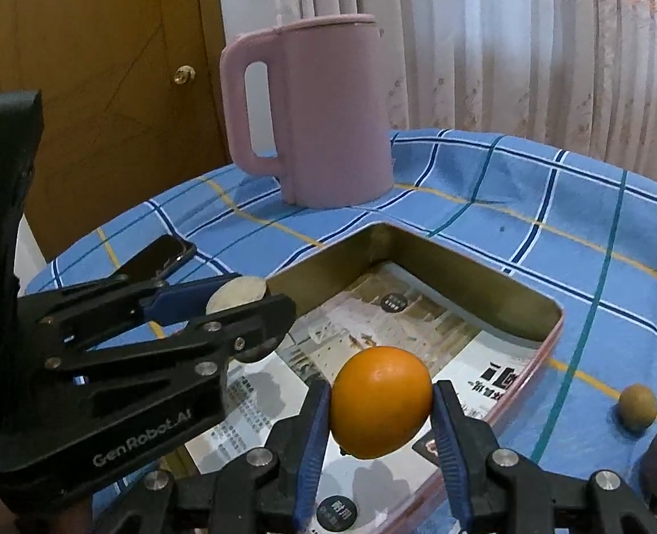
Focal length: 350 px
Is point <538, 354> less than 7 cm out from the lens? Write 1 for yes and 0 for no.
0
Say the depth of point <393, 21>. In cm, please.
79 cm
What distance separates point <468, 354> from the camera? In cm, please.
19 cm
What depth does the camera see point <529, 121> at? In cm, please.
102 cm
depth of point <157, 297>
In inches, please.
6 in
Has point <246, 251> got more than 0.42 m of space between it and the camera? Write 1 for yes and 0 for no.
0
